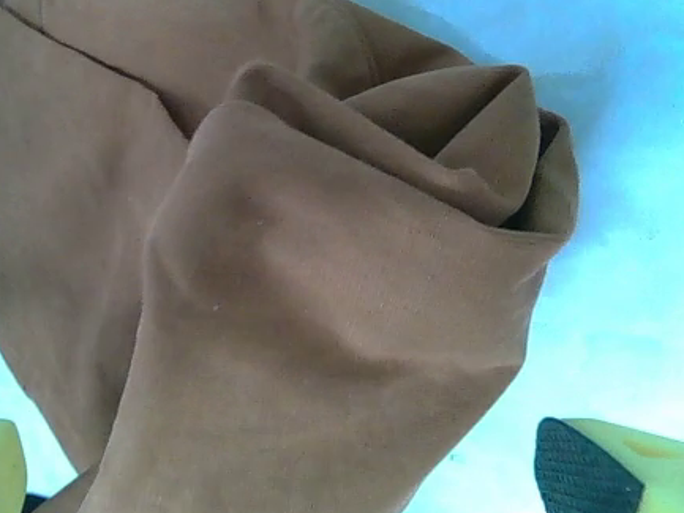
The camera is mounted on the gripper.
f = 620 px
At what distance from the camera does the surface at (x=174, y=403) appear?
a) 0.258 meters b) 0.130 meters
b
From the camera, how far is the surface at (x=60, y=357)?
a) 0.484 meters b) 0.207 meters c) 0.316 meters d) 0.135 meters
c
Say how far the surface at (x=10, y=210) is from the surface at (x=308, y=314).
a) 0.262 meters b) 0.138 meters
a
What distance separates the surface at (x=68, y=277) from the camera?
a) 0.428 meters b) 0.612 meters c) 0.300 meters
c
